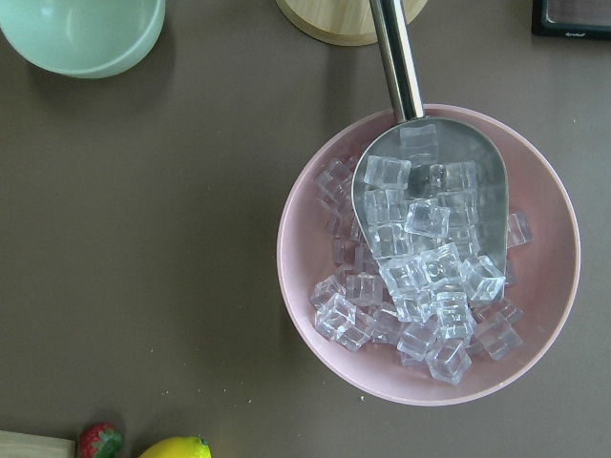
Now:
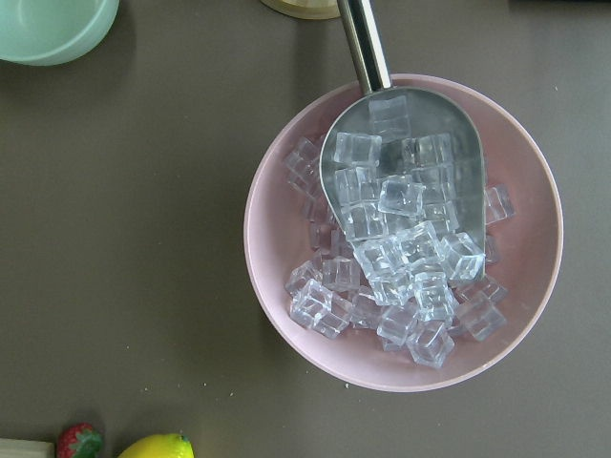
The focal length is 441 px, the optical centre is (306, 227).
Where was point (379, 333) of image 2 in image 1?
[399, 348]
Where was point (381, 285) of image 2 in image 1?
[403, 302]
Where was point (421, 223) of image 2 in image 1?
[445, 245]
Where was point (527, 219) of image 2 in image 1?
[545, 246]
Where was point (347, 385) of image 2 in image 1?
[364, 396]
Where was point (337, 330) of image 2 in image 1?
[358, 343]
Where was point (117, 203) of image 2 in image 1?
[150, 211]
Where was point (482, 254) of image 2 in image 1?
[502, 277]
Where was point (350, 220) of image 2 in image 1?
[377, 239]
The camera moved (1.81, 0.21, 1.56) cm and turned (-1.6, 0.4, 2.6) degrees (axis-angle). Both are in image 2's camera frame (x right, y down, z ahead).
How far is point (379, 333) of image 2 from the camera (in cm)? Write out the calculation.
Match in image 1: (399, 348)
Lens distortion: small
Without the rotation = (399, 348) rotated by (1.6, -0.4, -2.6) degrees = (400, 330)
Parallax in x = 400 - 379 = 21 px
Pixels from centre = 400 - 306 = 94 px
Depth = (focal length · move right - pixels from centre · move ahead) / parallax = (441 · 1.81 - 94 · 1.56) / 21 = (798.21 - 146.64) / 21 = 651.57 / 21 = 31.0 cm
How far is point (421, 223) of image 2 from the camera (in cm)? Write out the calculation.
Match in image 1: (445, 245)
Lens distortion: small
Without the rotation = (445, 245) rotated by (1.6, -0.4, -2.6) degrees = (442, 226)
Parallax in x = 442 - 421 = 21 px
Pixels from centre = 442 - 306 = 136 px
Depth = (focal length · move right - pixels from centre · move ahead) / parallax = (441 · 1.81 - 136 · 1.56) / 21 = (798.21 - 212.16) / 21 = 586.05 / 21 = 27.9 cm
